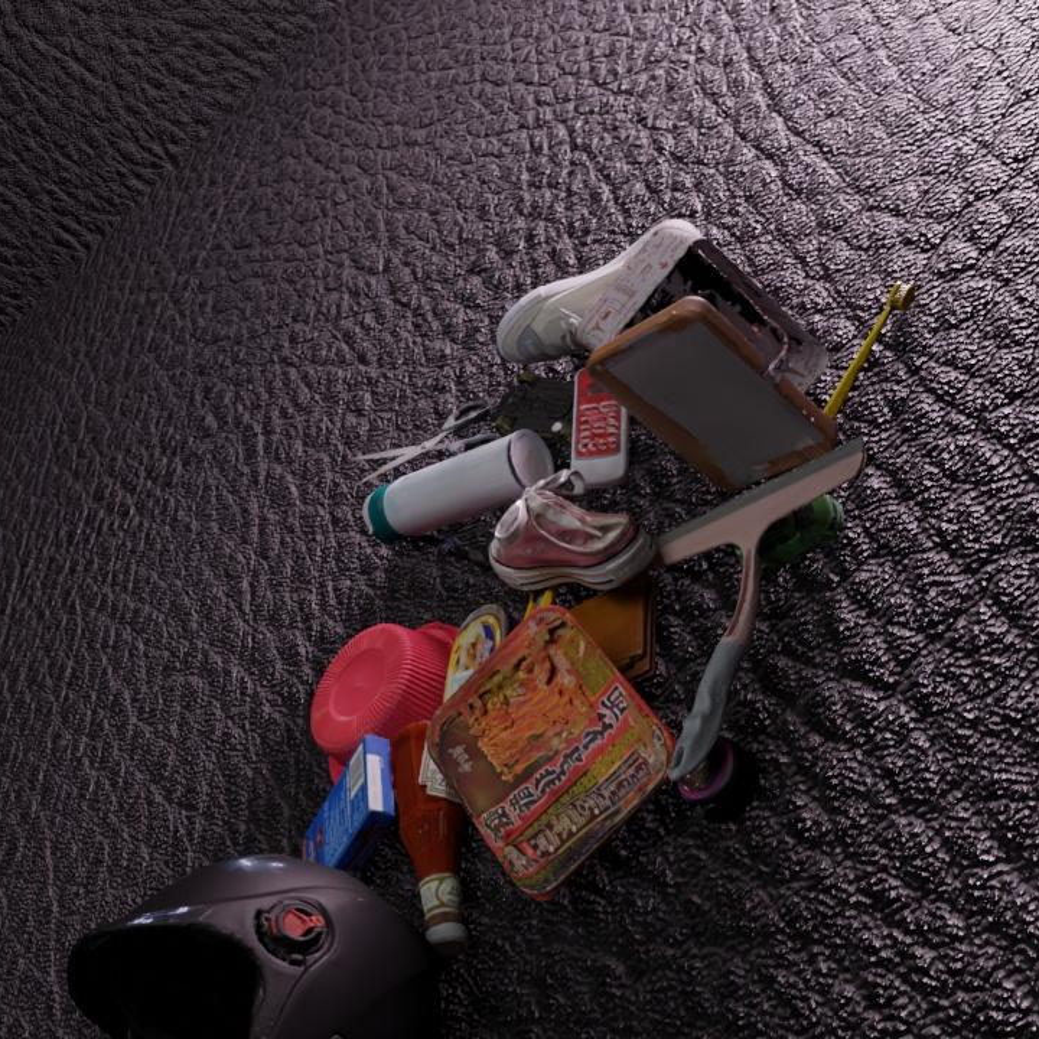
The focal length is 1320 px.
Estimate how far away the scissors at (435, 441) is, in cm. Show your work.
Opposite edges: (371, 471), (491, 412)
True size across the view ≈ 14.6 cm
Size in pixels = √((491 - 371)² + (471 - 412)²) = 134 px
Distance = focal length × true size / size in pixels = 1320 × 14.6 / 134 = 143.8 cm
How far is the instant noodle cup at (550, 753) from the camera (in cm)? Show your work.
Opposite edges: (471, 822), (621, 672)
True size across the view ≈ 16.3 cm
Size in pixels = √((621 - 471)² + (822 - 672)²) = 212 px
Distance = focal length × true size / size in pixels = 1320 × 16.3 / 212 = 101.5 cm
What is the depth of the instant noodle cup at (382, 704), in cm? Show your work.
Opposite edges: (310, 727), (456, 633)
True size across the view ≈ 16.5 cm
Size in pixels = √((456 - 310)² + (727 - 633)²) = 174 px
Distance = focal length × true size / size in pixels = 1320 × 16.5 / 174 = 125.2 cm
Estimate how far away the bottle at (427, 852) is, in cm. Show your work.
Opposite edges: (419, 722), (449, 956)
True size across the view ≈ 19.7 cm
Size in pixels = √((449 - 419)² + (956 - 722)²) = 236 px
Distance = focal length × true size / size in pixels = 1320 × 19.7 / 236 = 110.2 cm
